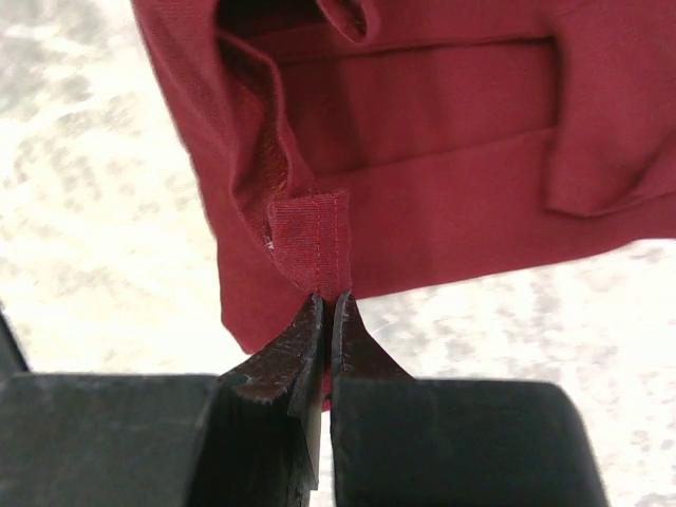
The spot at pixel column 368, row 249 — depth?
A: 15.5 centimeters
B: 43.2 centimeters
C: 25.8 centimeters
D: 9.2 centimeters
Answer:
C
depth of the spot at pixel column 227, row 447
A: 3.7 centimeters
B: 9.5 centimeters
C: 6.0 centimeters
D: 15.2 centimeters
Answer:
A
Give me the range from the camera to the spot at pixel column 506, row 258.
A: 25.6 centimeters
B: 13.0 centimeters
Answer:
A
Depth to the spot at pixel column 638, row 88, please.
A: 14.6 centimeters
B: 51.5 centimeters
C: 33.8 centimeters
D: 22.2 centimeters
Answer:
D
Looking at this photo, what's the depth of the spot at pixel column 144, row 295?
A: 27.8 centimeters
B: 18.5 centimeters
Answer:
A
The spot at pixel column 506, row 106 — depth?
A: 23.1 centimeters
B: 6.8 centimeters
C: 12.5 centimeters
D: 3.7 centimeters
Answer:
A
i need the depth for the spot at pixel column 113, row 90
A: 43.0 centimeters
B: 24.2 centimeters
C: 13.6 centimeters
Answer:
B
